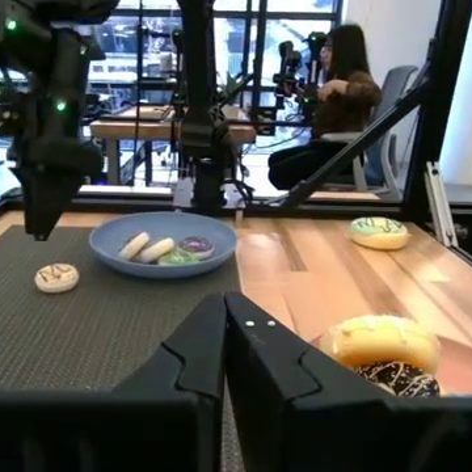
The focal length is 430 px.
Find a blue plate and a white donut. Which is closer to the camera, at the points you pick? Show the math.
Blue plate: at (163, 223), depth ≈ 68.0 cm
White donut: at (58, 275), depth ≈ 49.4 cm
Compare the depths: 49.4 < 68.0
Answer: white donut
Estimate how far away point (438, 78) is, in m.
0.678
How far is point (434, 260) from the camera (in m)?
0.610
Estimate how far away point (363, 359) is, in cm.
29.7
